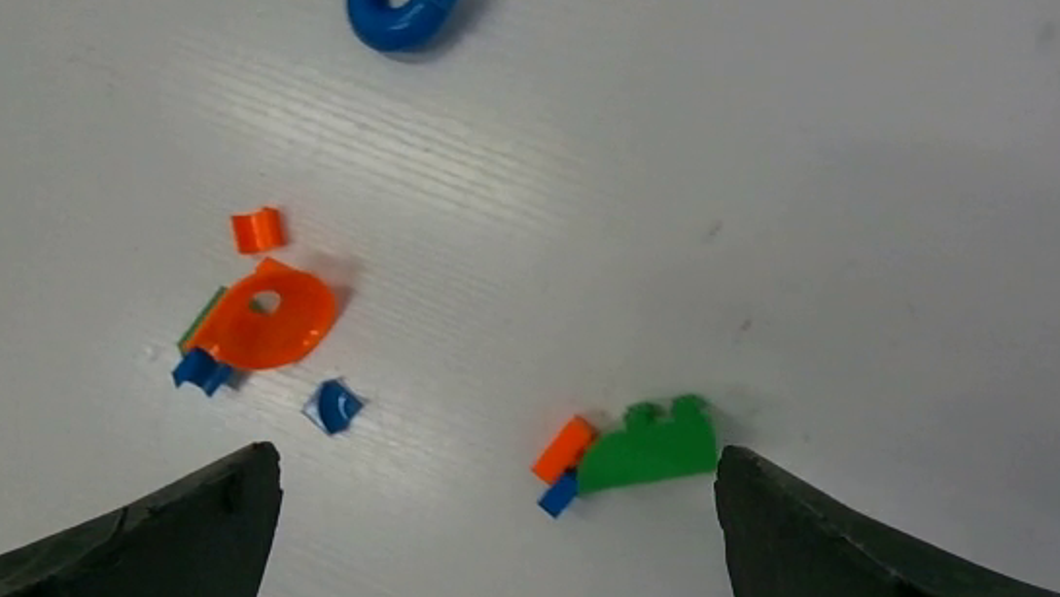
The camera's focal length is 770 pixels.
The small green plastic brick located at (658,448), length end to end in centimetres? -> 4.1 centimetres.
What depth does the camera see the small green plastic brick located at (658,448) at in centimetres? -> 24.8 centimetres.
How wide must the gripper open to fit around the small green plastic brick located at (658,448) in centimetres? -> 2.5 centimetres.
